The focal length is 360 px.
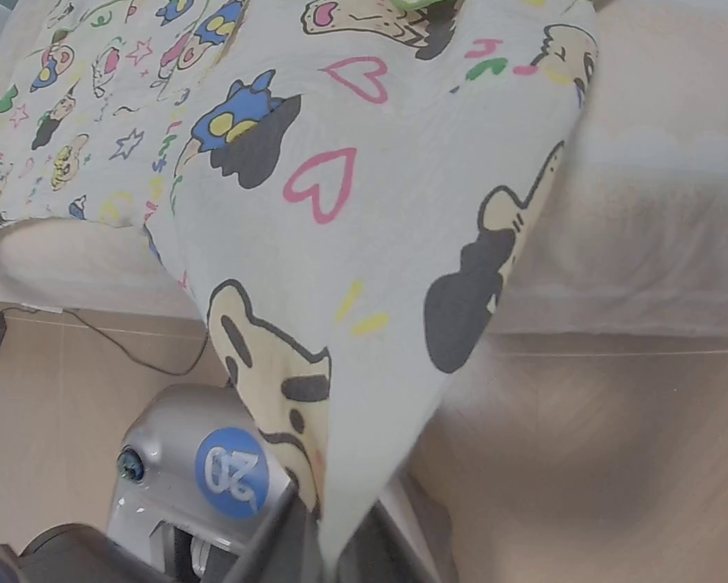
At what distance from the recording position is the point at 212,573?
0.375 meters

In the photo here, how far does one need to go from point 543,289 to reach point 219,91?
0.507ft

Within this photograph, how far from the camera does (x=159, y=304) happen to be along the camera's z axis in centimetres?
25.2

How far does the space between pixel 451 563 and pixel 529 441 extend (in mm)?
203

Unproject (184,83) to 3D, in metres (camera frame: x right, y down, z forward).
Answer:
(-0.084, -0.101, 0.145)

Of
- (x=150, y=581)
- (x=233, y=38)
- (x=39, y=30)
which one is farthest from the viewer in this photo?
(x=39, y=30)

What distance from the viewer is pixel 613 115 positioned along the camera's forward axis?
0.362 feet

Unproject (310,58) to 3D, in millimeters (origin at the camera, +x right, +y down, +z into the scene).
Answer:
(-16, -76, 104)

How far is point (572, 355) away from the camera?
1.630ft

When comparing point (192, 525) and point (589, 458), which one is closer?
point (192, 525)

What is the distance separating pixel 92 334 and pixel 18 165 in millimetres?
781

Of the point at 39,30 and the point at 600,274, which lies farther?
the point at 39,30

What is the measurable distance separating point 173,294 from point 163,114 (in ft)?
0.439

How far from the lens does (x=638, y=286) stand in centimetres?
13.7

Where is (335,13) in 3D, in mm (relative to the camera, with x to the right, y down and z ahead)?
(-8, -100, 110)

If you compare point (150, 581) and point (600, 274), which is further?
point (150, 581)

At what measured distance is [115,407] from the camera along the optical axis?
732 mm

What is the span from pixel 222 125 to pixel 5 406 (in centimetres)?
156.7

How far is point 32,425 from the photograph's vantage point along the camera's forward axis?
829 millimetres

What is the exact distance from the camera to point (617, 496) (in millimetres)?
427

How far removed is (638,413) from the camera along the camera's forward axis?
440 millimetres

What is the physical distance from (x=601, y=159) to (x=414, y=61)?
7.5 centimetres

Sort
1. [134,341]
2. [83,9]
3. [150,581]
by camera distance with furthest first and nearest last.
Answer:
[134,341]
[83,9]
[150,581]
